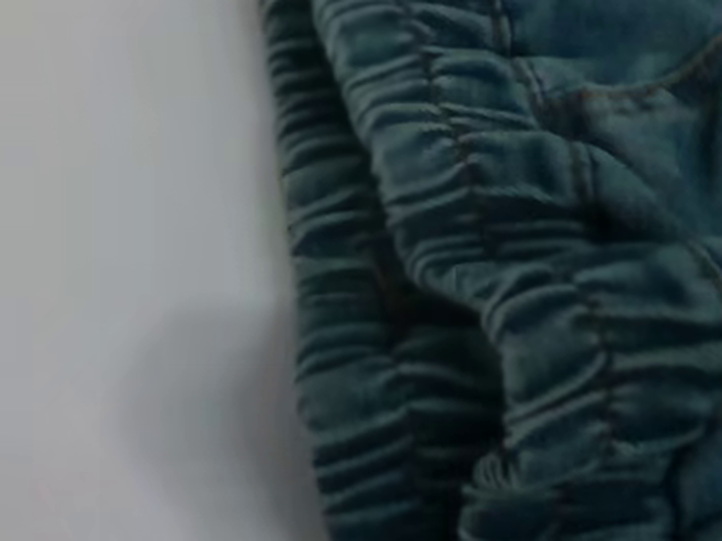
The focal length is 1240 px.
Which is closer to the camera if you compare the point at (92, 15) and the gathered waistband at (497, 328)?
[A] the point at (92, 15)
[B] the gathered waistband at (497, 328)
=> B
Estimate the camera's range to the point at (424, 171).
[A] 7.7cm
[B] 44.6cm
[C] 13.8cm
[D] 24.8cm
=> D
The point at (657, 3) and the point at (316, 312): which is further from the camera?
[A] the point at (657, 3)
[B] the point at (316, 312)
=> A
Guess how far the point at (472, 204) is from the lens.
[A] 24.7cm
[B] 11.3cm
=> A
